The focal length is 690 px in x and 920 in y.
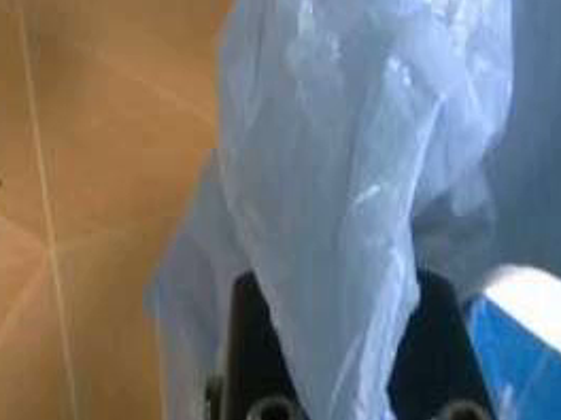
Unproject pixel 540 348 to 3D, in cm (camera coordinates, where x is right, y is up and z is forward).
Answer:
(7.5, -3.0, 19.9)

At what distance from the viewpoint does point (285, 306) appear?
0.109m

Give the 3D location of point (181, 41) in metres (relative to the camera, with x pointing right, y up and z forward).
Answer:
(-0.089, 0.113, 0.622)

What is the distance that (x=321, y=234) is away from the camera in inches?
4.15

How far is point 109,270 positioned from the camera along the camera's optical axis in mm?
520

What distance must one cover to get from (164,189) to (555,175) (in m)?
0.391

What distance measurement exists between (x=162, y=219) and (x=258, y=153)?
0.436 metres

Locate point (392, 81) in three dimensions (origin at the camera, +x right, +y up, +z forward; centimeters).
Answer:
(1.7, 1.5, 10.7)

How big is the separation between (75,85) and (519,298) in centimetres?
47.3

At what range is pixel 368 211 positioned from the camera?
0.104 m

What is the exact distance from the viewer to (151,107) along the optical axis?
58.8 centimetres

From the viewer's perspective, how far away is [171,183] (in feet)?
1.829

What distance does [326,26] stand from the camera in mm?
112

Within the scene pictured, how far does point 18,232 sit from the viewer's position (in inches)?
20.73

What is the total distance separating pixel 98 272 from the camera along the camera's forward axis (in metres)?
0.518
